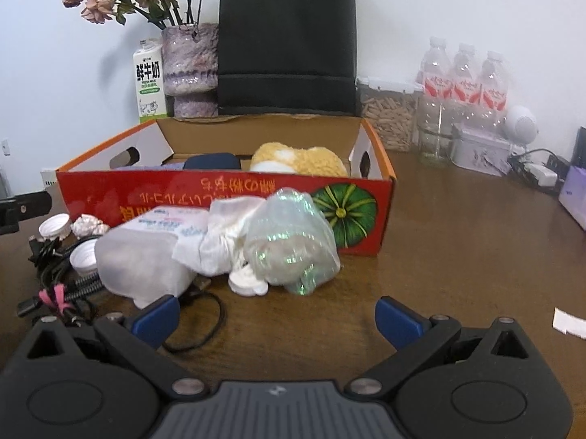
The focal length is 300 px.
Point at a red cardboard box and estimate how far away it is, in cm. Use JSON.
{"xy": [186, 188], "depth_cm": 23.4}
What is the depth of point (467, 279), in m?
0.216
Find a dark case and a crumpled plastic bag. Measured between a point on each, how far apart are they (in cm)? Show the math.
Dark case: pixel (208, 160), depth ≈ 35.4 cm
Crumpled plastic bag: pixel (290, 242), depth ≈ 18.3 cm
Offset in the image plane ≈ 12.8 cm
Depth offset = 35.4 - 18.3 = 17.1 cm
Distance = sqrt(offset in the image plane^2 + depth offset^2) = sqrt(12.8^2 + 17.1^2) = 21.4 cm
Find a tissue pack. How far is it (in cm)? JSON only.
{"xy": [147, 250], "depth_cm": 17.6}
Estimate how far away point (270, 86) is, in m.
0.503
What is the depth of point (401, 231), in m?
0.279
